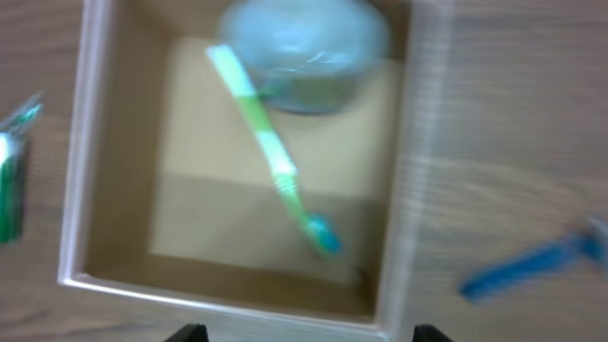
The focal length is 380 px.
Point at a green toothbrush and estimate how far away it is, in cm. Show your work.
Location: (314, 227)
Endpoints: (214, 47), (329, 254)
Apparent size = √((329 - 214)² + (254 - 47)²) = 237 px
Physical size ≈ 19.2 cm
Distance = focal length × physical size / apparent size = 380 × 19.2 / 237 = 30.8 cm
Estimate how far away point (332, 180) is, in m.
0.305
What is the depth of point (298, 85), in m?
0.225
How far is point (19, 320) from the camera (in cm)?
32.5
